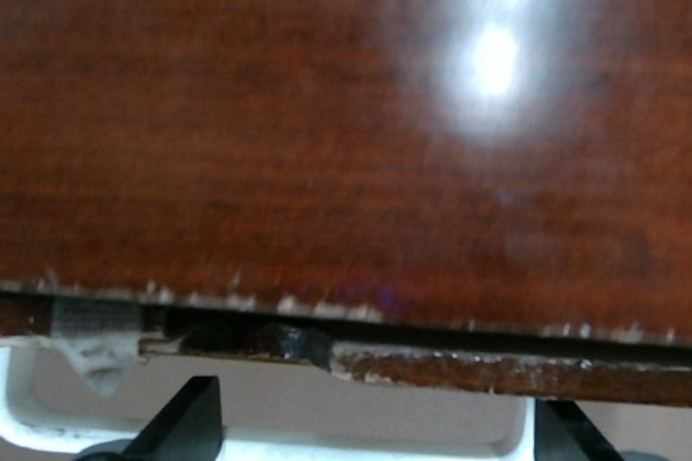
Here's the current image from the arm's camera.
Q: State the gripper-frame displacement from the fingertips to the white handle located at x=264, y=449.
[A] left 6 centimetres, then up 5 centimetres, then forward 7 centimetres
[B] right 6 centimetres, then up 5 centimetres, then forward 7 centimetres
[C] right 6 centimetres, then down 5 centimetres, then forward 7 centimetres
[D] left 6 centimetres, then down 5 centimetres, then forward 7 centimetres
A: D
